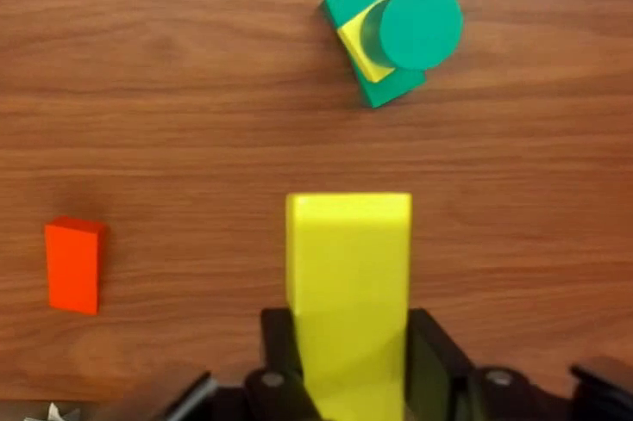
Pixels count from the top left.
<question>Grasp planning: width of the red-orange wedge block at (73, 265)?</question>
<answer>Around 0.033 metres across.</answer>
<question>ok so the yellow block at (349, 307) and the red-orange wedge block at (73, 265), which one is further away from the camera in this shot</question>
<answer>The farther one is the red-orange wedge block.</answer>
